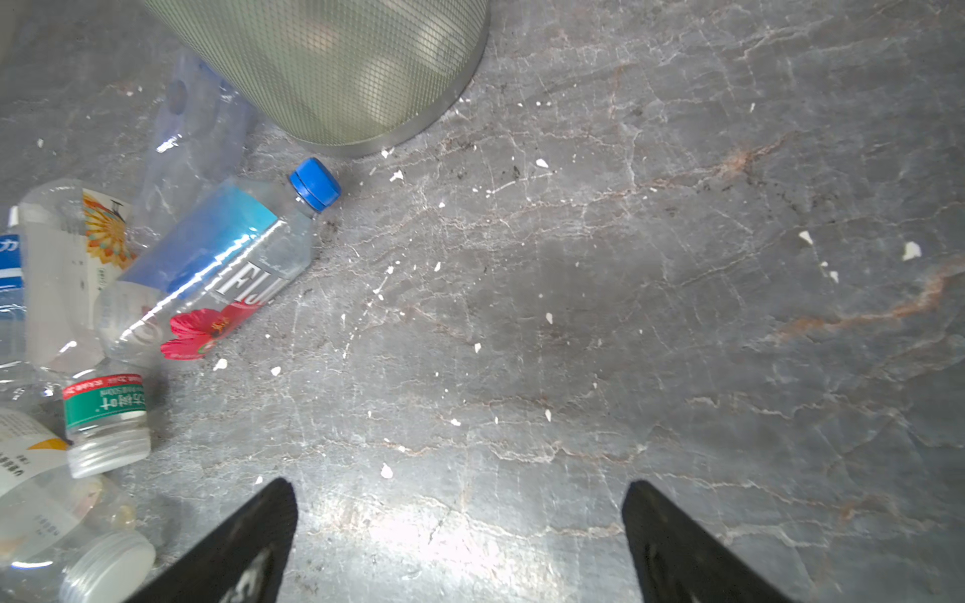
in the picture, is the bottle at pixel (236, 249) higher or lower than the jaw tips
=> In the picture, the bottle at pixel (236, 249) appears higher than the jaw tips.
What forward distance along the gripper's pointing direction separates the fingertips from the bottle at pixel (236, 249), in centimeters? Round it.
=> 15 cm in the pointing direction.
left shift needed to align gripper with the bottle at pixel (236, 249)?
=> yep
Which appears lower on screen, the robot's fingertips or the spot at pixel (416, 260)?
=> The robot's fingertips are lower in the 2D image.
